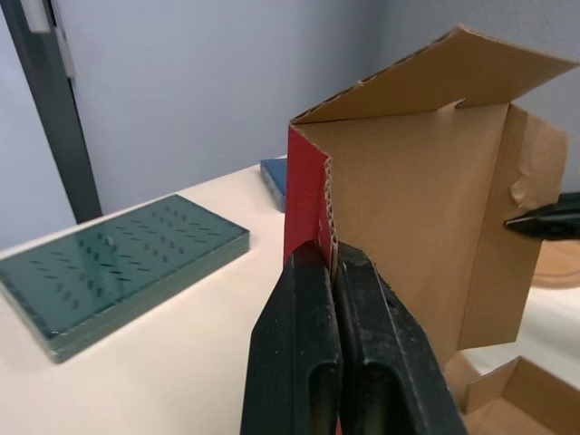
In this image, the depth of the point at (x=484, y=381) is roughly 262 millimetres.
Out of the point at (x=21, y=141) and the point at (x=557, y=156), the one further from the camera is the point at (x=21, y=141).
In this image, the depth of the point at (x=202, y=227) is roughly 456 millimetres.
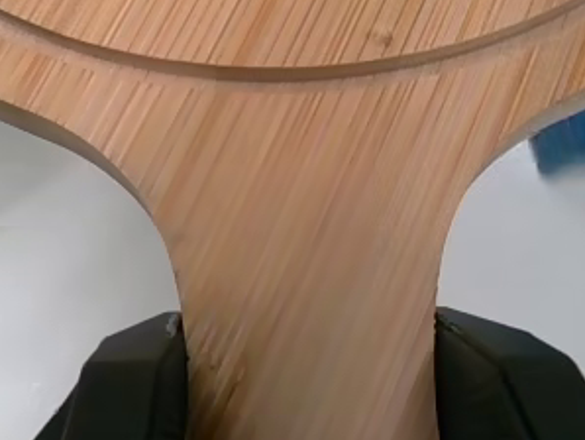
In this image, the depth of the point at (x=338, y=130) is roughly 103 millimetres.
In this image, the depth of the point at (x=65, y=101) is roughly 105 millimetres.
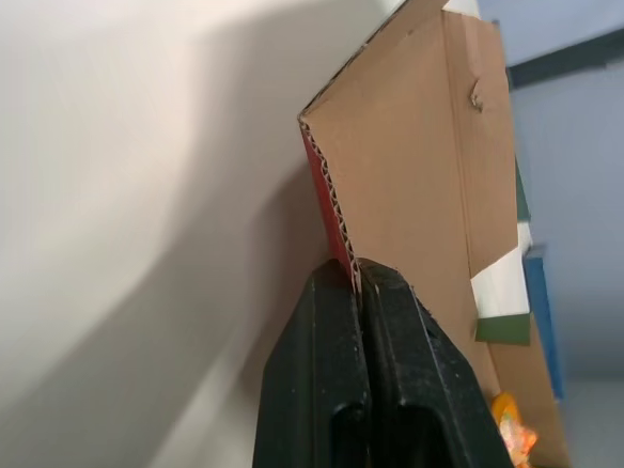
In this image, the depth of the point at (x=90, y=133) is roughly 87 millimetres.
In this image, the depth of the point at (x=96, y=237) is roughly 85 millimetres.
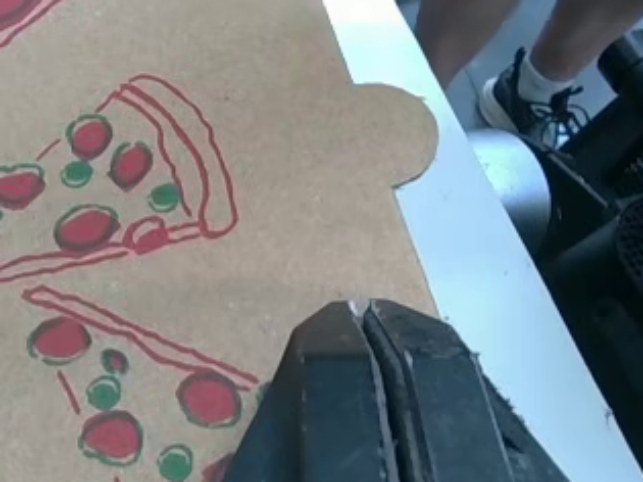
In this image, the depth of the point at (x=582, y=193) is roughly 359 millimetres.
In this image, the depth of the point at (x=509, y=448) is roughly 67 millimetres.
